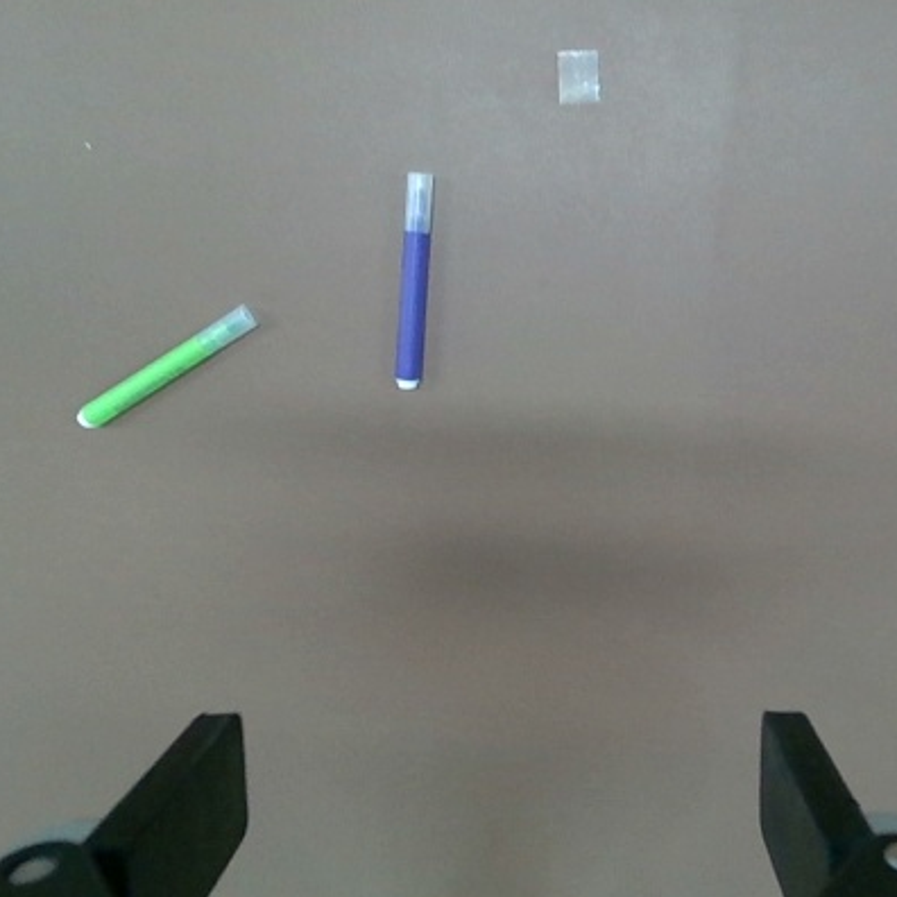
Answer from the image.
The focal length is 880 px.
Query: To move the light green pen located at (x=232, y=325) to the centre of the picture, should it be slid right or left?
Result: right
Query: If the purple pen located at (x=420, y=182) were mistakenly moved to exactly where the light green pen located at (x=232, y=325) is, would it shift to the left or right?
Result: left
